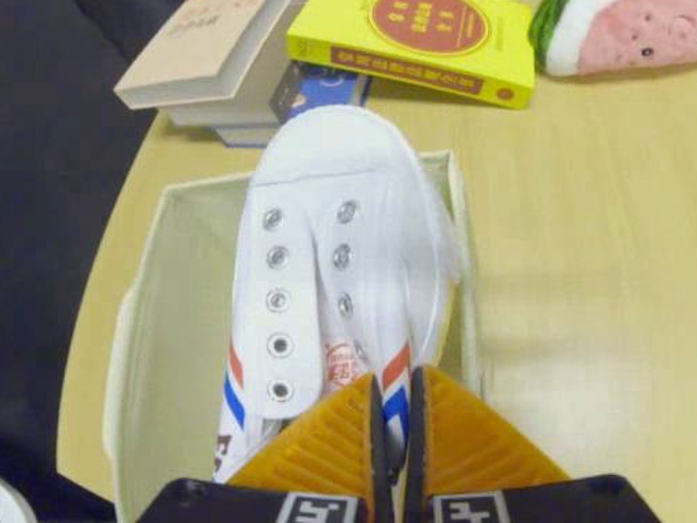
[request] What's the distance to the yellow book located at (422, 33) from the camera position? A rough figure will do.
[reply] Close to 40 centimetres.
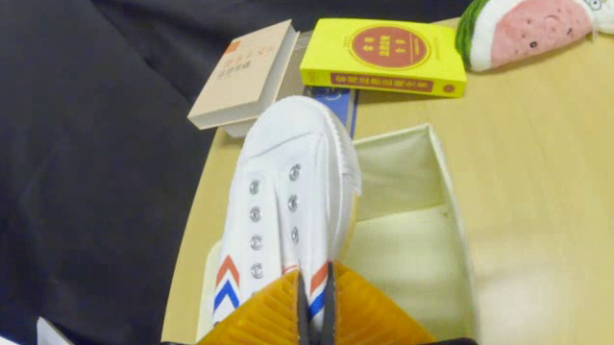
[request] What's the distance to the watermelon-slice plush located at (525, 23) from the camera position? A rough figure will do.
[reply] Close to 34 centimetres.
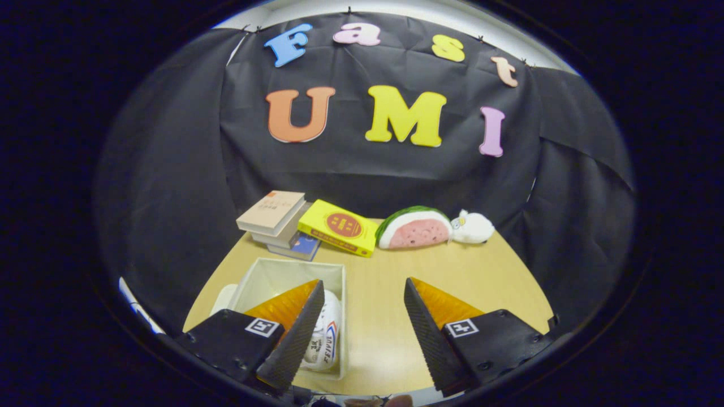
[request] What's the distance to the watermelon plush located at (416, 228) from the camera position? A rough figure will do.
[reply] Close to 60 centimetres.
